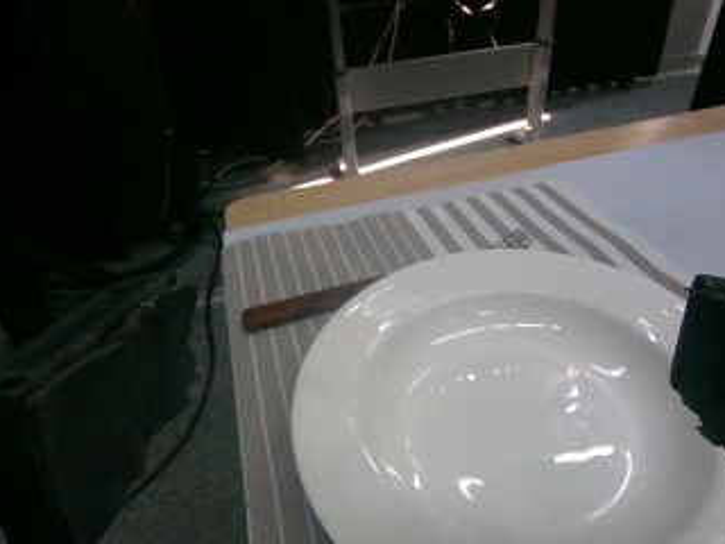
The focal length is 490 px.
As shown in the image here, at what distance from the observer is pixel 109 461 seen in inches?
2.61

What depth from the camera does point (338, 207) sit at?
47.5 centimetres

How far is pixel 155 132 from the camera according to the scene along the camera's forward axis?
1.307 m

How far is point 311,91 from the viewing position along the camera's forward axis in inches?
71.45

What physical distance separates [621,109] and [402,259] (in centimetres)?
218.1

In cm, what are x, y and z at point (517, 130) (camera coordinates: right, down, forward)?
(62.6, -57.1, 195.3)

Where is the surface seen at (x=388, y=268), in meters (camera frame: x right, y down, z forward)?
(0.019, -0.002, 0.354)

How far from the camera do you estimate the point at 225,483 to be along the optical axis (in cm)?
90.8

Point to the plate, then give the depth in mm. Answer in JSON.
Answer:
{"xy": [517, 409], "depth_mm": 241}

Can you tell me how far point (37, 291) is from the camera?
123.2 cm

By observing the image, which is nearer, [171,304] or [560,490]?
[171,304]

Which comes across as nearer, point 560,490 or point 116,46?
point 560,490

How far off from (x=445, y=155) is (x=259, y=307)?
5.438 ft

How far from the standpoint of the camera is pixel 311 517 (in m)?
0.213

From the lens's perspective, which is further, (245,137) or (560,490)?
(245,137)

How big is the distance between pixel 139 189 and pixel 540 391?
136.8 cm

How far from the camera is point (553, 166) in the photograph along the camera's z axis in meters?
0.463

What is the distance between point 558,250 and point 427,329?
143 millimetres
